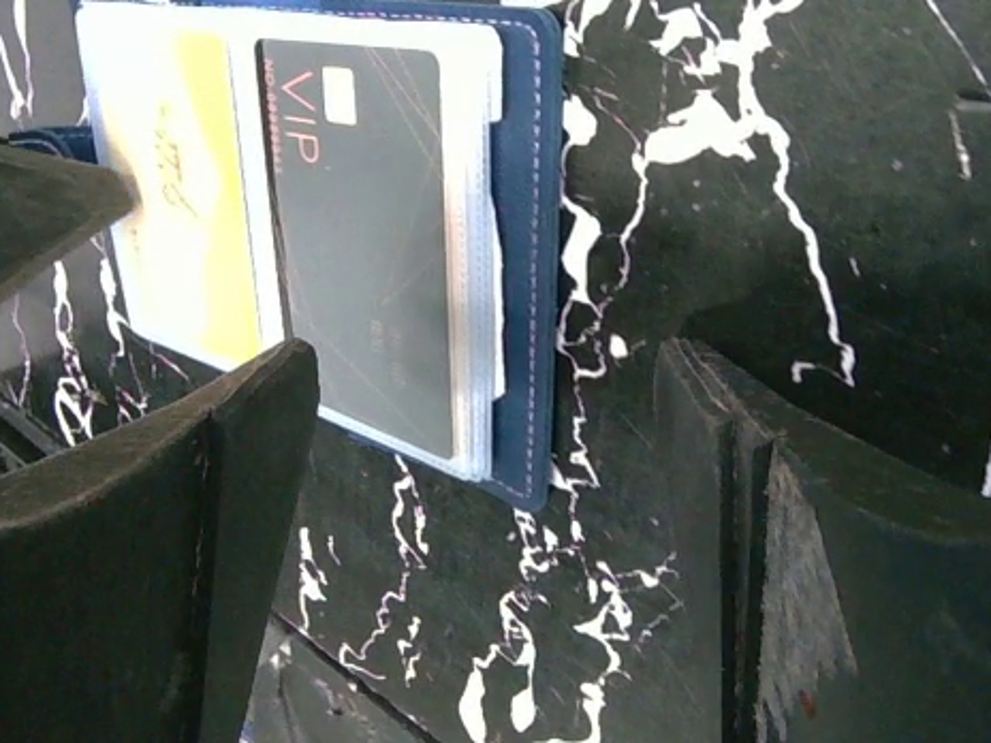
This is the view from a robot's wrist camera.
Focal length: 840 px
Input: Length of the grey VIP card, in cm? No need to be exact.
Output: 9
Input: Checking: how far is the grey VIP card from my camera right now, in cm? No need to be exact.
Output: 18
